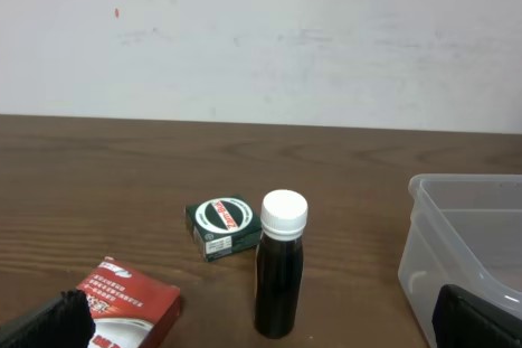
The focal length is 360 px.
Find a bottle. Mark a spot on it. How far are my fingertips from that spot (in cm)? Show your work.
Where the fingertips would meet: pixel (250, 306), depth: about 9.5 cm
Bottle: pixel (285, 208), depth: about 22.9 cm
Ahead = object depth - fingertip depth = 22.9 - 9.5 = 13.4 cm
Right of the fingertips: about 2.1 cm
Down from the fingertips: about -1.4 cm
Distance = sqrt(ahead^2 + right^2 + down^2) = sqrt(13.4^2 + 2.1^2 + (-1.4)^2) = 13.6 cm
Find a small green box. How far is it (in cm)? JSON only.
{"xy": [222, 219], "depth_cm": 35.2}
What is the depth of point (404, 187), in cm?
46.8
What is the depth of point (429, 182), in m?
0.283
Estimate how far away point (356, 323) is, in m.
0.290
